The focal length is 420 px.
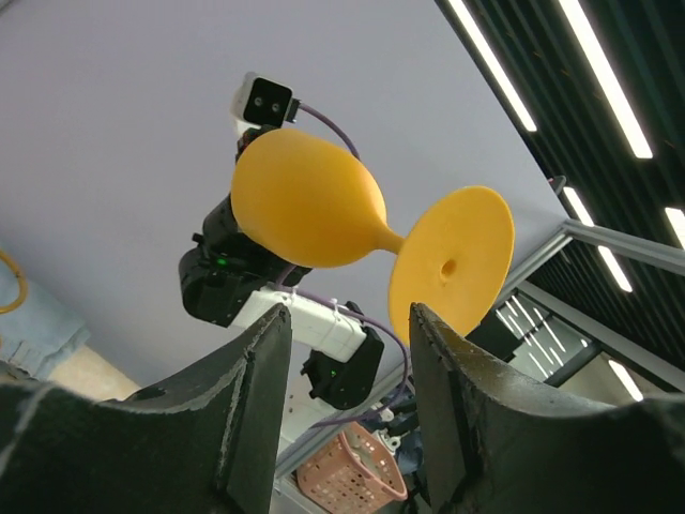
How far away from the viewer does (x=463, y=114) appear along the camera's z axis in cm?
86.1

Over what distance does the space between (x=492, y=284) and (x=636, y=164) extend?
9.391 ft

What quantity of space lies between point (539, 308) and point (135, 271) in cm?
500.3

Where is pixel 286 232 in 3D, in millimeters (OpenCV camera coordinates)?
(-35, -14, 239)

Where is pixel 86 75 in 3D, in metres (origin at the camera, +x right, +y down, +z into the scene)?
(-0.454, -0.316, 0.716)

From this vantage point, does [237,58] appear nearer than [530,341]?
Yes

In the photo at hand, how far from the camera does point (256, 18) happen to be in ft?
2.439

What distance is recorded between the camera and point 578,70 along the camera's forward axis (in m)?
2.341

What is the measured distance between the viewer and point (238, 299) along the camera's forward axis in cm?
43.7

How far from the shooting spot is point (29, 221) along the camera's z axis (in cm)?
75.5

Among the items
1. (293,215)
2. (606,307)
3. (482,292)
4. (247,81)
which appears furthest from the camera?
(606,307)

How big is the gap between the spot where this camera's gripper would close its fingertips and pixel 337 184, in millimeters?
99

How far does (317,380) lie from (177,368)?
1.471 feet

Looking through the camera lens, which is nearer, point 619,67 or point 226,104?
point 226,104

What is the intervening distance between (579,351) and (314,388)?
15.200 ft

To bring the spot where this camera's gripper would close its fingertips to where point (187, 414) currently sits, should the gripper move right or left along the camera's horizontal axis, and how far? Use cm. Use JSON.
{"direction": "left", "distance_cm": 2.3}

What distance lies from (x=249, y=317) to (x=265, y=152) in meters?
0.252

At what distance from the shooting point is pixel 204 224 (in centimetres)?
43.1

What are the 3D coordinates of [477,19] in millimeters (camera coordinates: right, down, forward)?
(867, -1586, 2763)

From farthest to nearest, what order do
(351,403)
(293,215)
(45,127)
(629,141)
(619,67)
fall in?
(629,141), (619,67), (45,127), (351,403), (293,215)

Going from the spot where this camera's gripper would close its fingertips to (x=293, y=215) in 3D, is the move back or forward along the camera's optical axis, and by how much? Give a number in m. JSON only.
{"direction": "forward", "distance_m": 0.084}

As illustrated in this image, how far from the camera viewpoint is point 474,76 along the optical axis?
2.774 feet

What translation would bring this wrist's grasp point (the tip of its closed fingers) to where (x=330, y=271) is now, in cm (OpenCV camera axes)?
(-3.8, 1.0, 73.8)

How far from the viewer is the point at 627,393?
3899 millimetres

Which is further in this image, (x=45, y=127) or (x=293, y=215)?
(x=45, y=127)

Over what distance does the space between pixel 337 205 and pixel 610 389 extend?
4741mm

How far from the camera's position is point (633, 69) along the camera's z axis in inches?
79.23
